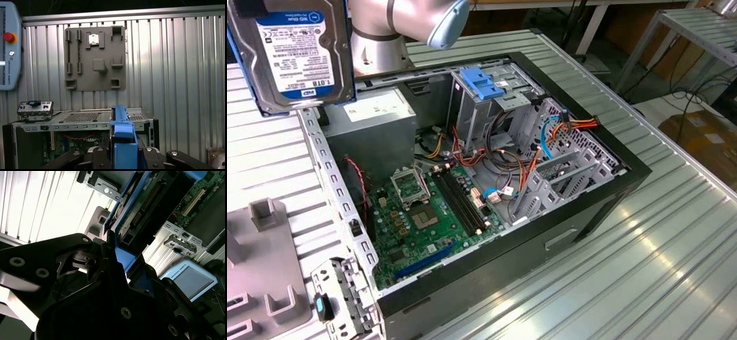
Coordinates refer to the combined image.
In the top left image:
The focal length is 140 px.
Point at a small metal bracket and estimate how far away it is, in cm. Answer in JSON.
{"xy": [35, 107], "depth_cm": 35.8}
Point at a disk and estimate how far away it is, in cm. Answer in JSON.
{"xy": [121, 128], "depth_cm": 13.1}
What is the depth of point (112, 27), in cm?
43.7
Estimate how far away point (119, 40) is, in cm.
47.1
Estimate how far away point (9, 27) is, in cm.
45.2
